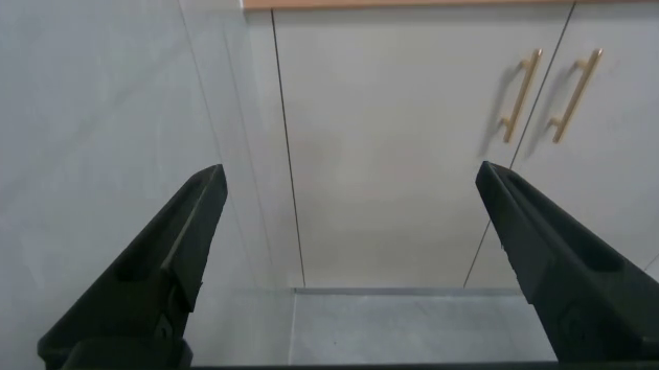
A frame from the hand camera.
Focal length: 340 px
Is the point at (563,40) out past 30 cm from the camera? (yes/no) Yes.
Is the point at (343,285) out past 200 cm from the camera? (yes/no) No.
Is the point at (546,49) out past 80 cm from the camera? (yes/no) No.
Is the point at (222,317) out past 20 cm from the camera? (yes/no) Yes.
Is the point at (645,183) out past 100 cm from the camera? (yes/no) No.
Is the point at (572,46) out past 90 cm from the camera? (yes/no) No.
